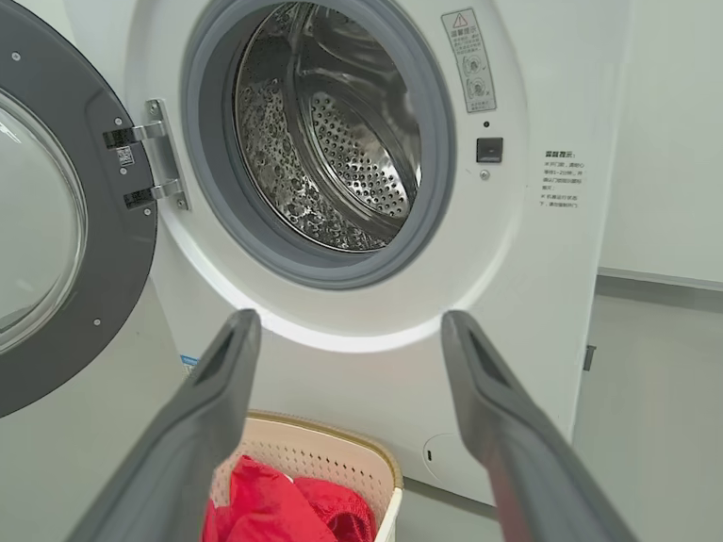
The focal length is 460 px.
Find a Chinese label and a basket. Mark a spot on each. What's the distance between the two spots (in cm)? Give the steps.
Chinese label: at (460, 24), depth ≈ 36.5 cm
Basket: at (301, 445), depth ≈ 60.2 cm
Gap across the image ≈ 43.0 cm
Depth gap = 60.2 − 36.5 = 23.7 cm
Distance = √(gap across the image² + depth gap²) = √(43.0² + 23.7²) = 49.1 cm
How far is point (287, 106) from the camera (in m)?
0.860
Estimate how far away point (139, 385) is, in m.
0.951
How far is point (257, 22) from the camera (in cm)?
48.0
